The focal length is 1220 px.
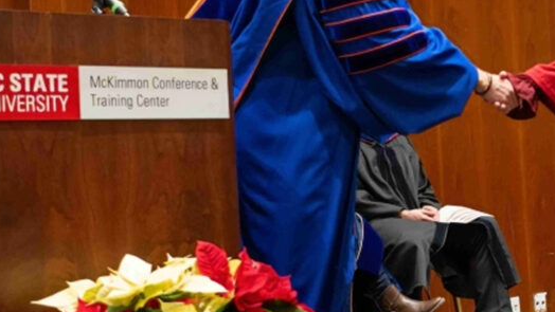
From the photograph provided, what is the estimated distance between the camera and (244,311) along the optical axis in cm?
201

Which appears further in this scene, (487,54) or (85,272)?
(487,54)

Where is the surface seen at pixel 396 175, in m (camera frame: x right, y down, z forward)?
(0.51, 0.08, 5.17)

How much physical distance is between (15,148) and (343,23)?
961mm

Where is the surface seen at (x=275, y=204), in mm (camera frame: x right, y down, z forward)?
(-3, 107, 2713)

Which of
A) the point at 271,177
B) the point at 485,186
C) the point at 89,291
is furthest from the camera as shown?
the point at 485,186

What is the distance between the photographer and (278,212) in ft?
8.89

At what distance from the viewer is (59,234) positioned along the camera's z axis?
2058mm

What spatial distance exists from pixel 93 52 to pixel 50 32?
0.28 feet

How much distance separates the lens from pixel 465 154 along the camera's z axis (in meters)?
6.19

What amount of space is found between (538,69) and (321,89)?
2.82 feet

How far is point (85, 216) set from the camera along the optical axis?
2.09m

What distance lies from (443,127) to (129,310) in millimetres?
4311

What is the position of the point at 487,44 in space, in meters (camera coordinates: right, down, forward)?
(1.11, -0.59, 6.35)

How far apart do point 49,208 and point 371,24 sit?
3.21 ft

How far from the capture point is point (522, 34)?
257 inches

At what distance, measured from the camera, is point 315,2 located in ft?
9.03

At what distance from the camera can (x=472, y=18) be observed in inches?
248

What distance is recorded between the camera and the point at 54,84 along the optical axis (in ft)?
6.71

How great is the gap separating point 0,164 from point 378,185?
3.18 meters

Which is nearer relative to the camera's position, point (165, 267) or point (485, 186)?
point (165, 267)

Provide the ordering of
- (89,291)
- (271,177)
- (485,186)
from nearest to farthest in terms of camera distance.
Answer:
(89,291)
(271,177)
(485,186)

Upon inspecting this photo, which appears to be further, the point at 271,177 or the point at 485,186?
the point at 485,186
